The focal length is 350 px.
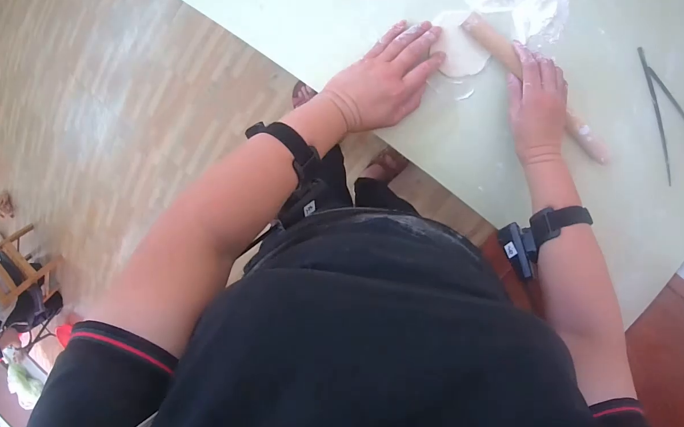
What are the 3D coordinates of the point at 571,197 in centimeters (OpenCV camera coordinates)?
(25.4, -1.4, 33.2)

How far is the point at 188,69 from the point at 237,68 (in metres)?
0.181

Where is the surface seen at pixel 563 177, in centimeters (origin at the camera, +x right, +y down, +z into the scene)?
(24.9, -3.8, 33.8)

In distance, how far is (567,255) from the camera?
298 millimetres

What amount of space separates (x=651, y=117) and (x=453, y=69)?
35.6 cm

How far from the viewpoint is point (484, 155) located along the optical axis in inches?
16.54

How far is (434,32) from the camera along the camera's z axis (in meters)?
0.358

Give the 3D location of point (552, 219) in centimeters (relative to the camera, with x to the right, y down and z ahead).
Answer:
(22.1, 1.0, 32.4)

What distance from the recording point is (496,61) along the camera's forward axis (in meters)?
0.375

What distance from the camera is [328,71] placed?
392 millimetres

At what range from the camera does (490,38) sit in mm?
346

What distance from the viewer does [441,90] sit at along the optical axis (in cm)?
39.6

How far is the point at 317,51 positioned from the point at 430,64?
13.5 cm

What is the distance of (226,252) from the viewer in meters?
0.276

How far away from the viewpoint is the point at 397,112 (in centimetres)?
38.1
